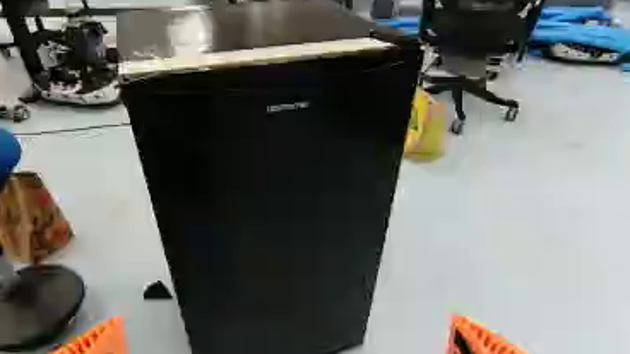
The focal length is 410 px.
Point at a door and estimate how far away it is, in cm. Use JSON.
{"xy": [271, 230], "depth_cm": 75.0}
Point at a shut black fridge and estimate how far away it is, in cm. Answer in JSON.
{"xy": [267, 161], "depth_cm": 65.7}
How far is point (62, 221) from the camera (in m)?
1.405
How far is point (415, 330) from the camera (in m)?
1.156
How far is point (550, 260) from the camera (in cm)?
136.6
